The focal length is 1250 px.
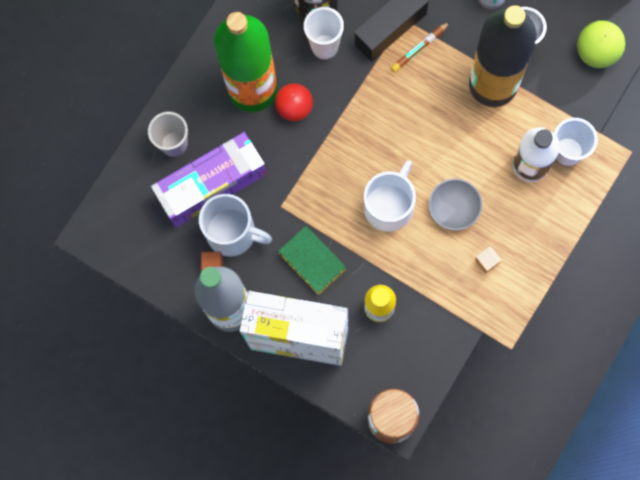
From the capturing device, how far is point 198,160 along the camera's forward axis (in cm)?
213.4

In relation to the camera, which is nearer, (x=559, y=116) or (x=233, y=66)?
(x=233, y=66)

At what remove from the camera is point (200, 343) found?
294.1 cm

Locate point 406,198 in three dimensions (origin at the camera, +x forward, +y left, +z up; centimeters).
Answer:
(217.4, -15.1, 7.2)

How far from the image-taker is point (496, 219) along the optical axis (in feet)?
7.105

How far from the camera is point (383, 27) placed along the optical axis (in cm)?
218.7

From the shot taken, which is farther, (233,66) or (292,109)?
(292,109)

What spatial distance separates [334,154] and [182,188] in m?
0.277

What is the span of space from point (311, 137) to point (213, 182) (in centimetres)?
20.5

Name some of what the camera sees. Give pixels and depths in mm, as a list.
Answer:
- bowl (455, 204): 2169 mm
- bottle (246, 62): 1992 mm

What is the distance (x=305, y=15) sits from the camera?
7.234ft

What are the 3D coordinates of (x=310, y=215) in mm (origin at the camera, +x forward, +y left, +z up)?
(2177, 17, 43)

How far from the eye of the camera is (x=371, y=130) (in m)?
2.207

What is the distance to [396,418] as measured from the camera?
1979mm

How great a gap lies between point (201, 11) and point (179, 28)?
7.0cm

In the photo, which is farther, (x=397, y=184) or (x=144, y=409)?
(x=144, y=409)

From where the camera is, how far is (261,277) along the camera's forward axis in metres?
2.158

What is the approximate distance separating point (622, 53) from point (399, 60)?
1.276 ft
